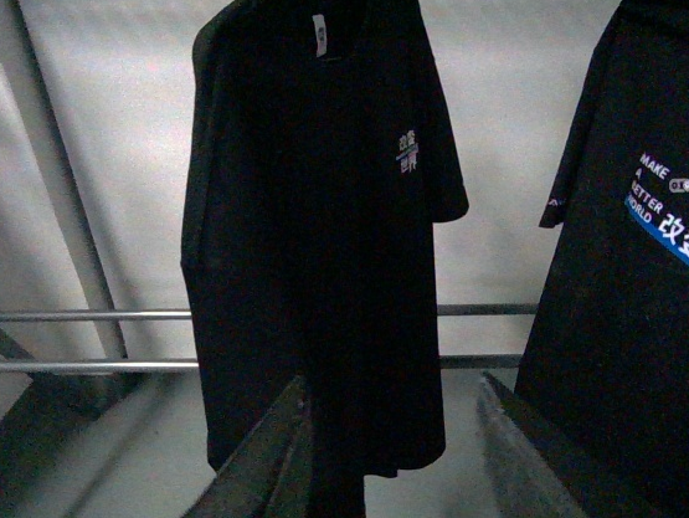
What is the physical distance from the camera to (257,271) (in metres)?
0.32

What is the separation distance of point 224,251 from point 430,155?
37.0 cm

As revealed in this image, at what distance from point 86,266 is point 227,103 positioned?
1334 millimetres

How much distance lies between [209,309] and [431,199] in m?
0.39

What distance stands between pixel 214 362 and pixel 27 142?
47.00 inches

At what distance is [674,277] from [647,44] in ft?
0.92

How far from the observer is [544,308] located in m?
0.79

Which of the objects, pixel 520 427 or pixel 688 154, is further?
pixel 688 154

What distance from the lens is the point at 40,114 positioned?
125.3 cm

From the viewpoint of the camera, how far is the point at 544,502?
0.224ft

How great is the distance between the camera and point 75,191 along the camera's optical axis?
1377 mm

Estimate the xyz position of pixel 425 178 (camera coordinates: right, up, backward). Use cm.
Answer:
(10.0, 10.0, -62.1)

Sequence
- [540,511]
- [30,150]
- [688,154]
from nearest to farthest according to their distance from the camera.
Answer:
[540,511] < [688,154] < [30,150]

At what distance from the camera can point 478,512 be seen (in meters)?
0.08

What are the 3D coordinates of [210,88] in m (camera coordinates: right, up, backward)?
(-0.081, 0.103, -0.301)

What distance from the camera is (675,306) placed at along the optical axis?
1.905ft

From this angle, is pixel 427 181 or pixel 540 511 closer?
pixel 540 511

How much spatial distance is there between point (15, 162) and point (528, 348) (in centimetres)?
129.1

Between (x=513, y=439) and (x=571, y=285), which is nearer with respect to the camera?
(x=513, y=439)

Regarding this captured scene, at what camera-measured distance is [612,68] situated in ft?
2.07

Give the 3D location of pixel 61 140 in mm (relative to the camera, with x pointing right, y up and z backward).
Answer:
(-756, 315, -1318)

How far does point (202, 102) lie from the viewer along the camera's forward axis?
0.989 ft

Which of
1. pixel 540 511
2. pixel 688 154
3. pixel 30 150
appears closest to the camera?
pixel 540 511
